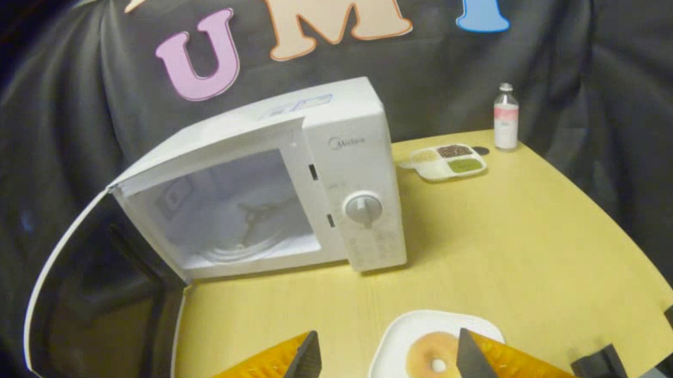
Question: Compute the depth of the white plate at (393, 358) in camera coordinates.
a. 5.1 inches
b. 9.9 inches
Answer: b

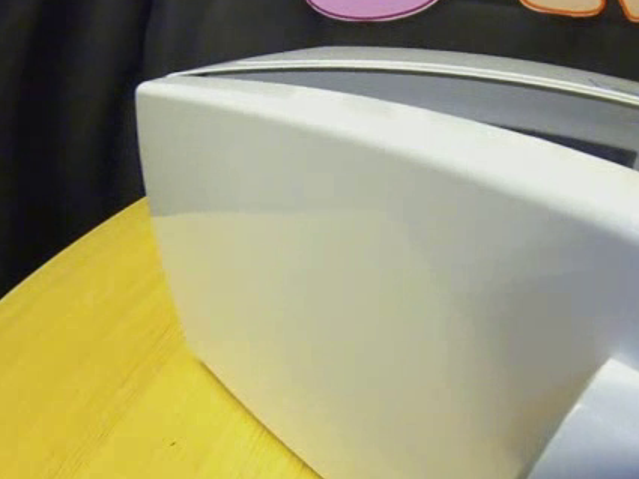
Question: Compute the depth of point (184, 458) in camera coordinates.
a. 20.6 inches
b. 11.6 inches
c. 6.5 inches
Answer: b

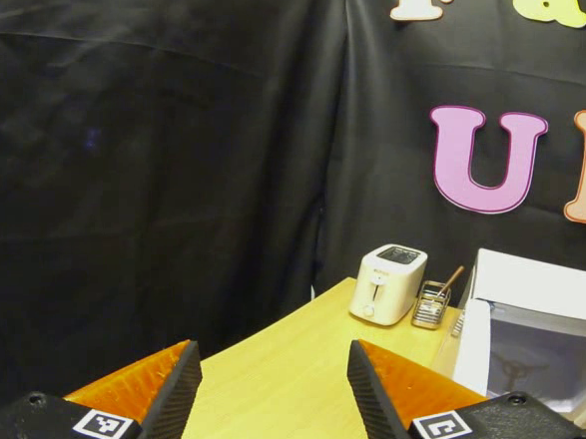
Question: Compute the depth of the white toaster at (386, 284) in camera coordinates.
a. 14.3 inches
b. 25.6 inches
Answer: b

